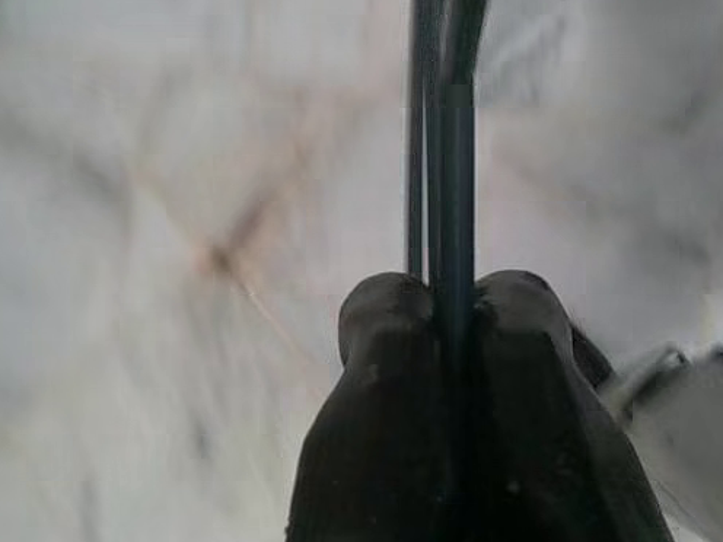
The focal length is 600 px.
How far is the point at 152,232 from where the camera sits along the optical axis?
2.410 ft

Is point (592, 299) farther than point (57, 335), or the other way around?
point (57, 335)

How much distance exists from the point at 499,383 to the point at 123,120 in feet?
2.59

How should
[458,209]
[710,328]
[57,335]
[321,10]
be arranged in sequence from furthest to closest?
[57,335], [321,10], [710,328], [458,209]

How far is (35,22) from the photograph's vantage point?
2.762 feet

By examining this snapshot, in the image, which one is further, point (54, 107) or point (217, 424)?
point (54, 107)

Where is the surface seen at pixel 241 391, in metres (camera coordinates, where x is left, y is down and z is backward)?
(0.138, 0.140, -0.702)

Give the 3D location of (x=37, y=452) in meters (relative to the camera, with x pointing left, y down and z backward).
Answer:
(0.419, 0.236, -0.797)

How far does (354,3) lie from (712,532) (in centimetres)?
63.5

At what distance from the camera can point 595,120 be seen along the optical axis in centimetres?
61.6

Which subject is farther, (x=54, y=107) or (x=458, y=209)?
(x=54, y=107)

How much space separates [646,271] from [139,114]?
0.63 m

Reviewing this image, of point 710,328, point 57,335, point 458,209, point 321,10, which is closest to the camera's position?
point 458,209

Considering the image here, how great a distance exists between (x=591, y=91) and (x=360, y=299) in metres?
0.61

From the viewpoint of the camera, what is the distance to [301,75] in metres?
0.69

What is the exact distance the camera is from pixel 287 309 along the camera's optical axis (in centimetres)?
68.9

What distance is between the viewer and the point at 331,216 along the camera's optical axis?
67.8cm

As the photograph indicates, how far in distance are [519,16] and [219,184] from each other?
0.39 metres

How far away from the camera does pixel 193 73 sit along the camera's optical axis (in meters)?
0.73

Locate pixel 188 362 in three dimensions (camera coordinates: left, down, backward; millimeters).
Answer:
(203, 108, -718)

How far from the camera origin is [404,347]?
0.245 feet

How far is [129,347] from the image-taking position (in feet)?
2.44

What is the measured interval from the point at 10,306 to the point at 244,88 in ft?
1.44
